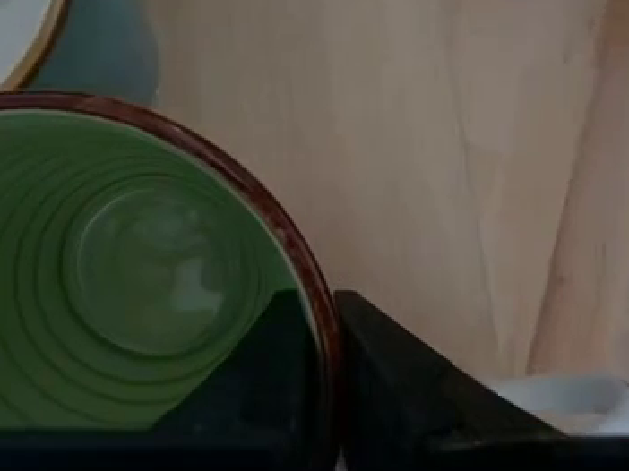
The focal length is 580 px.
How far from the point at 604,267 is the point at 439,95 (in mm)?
219

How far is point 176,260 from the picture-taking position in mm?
170

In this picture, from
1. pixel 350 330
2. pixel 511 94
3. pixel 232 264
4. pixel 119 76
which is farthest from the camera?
pixel 511 94

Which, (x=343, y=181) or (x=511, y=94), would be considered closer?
(x=343, y=181)

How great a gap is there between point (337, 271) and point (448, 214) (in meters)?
0.05

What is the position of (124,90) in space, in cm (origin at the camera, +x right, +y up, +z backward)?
(-7.7, 5.9, -22.9)

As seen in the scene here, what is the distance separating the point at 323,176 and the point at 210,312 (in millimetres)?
85

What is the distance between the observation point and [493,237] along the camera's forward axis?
38.4 centimetres

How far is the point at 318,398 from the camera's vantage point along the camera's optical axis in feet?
0.28

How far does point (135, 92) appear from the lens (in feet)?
0.75

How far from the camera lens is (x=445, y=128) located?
0.23m

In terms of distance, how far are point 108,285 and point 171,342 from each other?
2.5cm

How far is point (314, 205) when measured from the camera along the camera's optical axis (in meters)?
0.23

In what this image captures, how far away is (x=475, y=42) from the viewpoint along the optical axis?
37.7 centimetres

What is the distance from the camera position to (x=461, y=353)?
0.24m

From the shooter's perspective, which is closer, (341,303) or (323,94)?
(341,303)

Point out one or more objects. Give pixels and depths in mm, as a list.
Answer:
- green mug [36,307]: 153 mm

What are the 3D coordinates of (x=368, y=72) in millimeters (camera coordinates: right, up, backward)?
(21, 65, -231)
